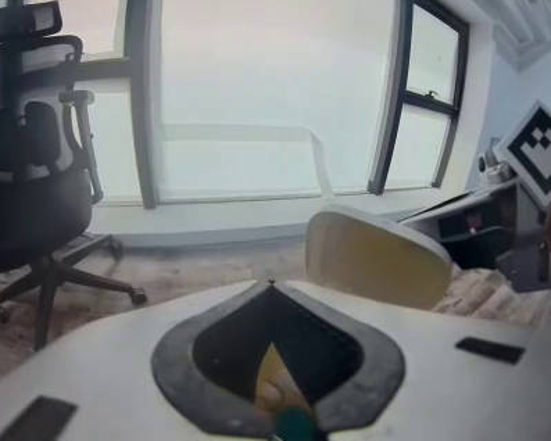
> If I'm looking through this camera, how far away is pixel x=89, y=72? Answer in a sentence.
Pixel x=89, y=72 has a depth from the camera of 68 cm.
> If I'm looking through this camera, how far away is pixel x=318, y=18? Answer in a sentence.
Pixel x=318, y=18 has a depth from the camera of 88 cm.
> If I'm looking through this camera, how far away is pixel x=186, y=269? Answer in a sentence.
Pixel x=186, y=269 has a depth from the camera of 93 cm.
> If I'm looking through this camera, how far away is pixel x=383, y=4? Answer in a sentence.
Pixel x=383, y=4 has a depth from the camera of 88 cm.
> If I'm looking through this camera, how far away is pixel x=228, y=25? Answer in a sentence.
Pixel x=228, y=25 has a depth from the camera of 80 cm.
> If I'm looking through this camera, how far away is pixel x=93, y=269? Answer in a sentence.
Pixel x=93, y=269 has a depth from the camera of 80 cm.
